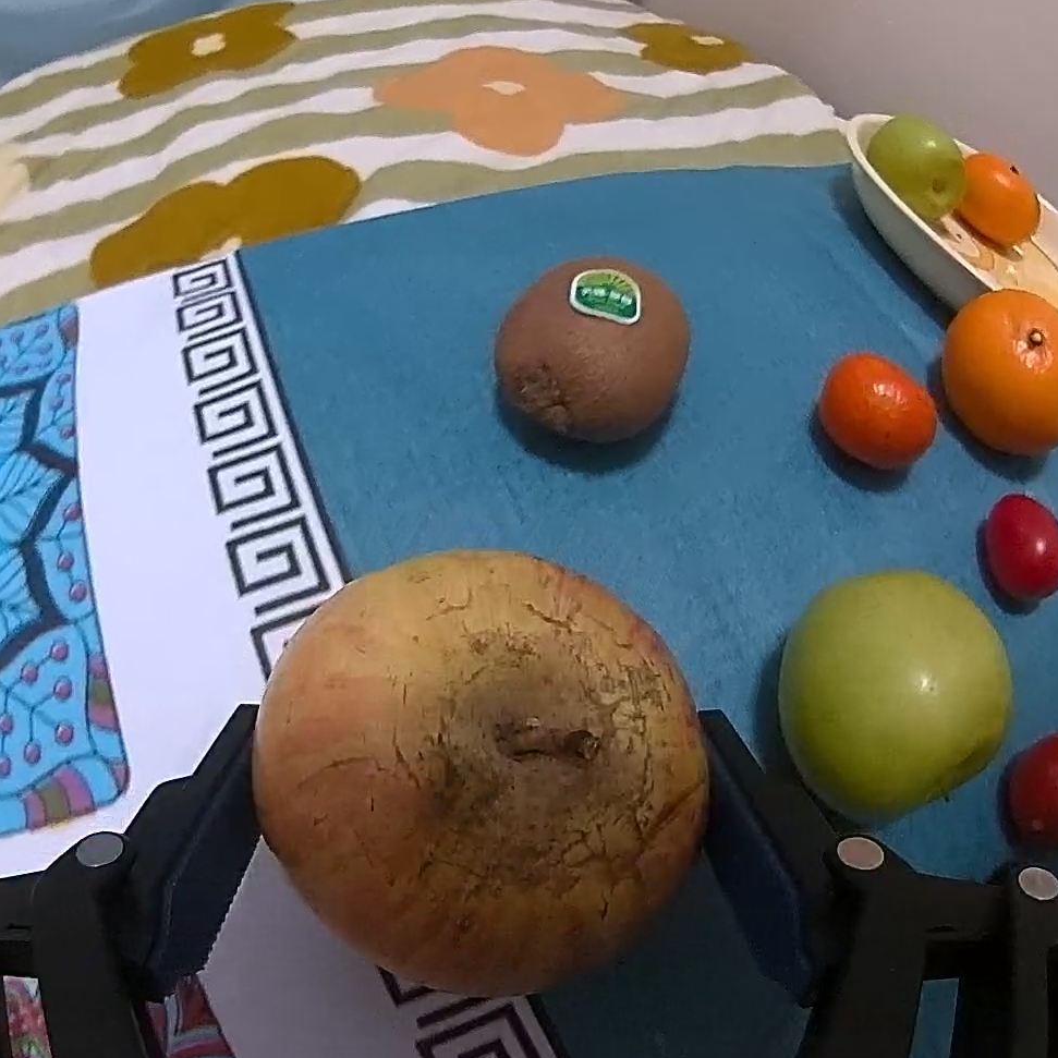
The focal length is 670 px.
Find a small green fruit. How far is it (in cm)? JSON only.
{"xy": [915, 161], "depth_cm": 22.9}
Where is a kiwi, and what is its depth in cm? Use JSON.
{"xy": [594, 349], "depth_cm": 15.4}
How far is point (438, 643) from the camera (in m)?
0.084
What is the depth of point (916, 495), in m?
0.182
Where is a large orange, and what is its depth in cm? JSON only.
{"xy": [1014, 371], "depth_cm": 16.3}
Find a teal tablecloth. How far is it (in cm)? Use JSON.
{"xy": [400, 388], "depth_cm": 18.9}
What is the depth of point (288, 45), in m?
0.703
